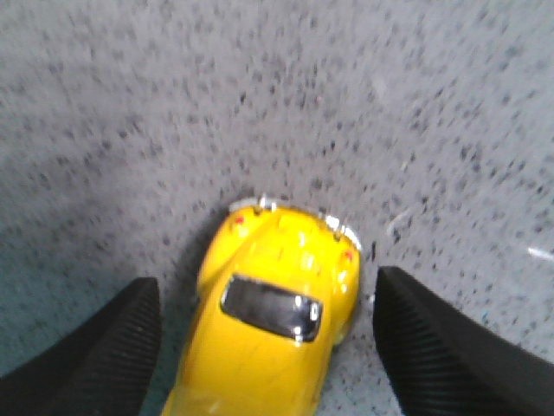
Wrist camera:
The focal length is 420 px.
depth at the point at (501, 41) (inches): 4.7
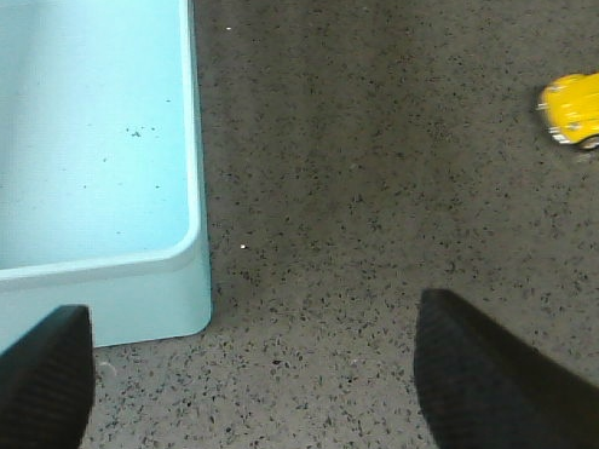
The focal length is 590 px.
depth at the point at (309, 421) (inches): 11.5
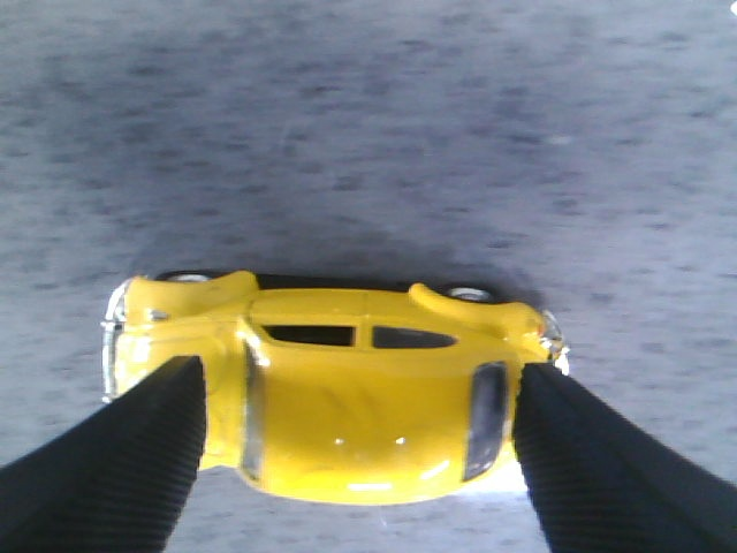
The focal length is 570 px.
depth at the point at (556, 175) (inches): 5.5
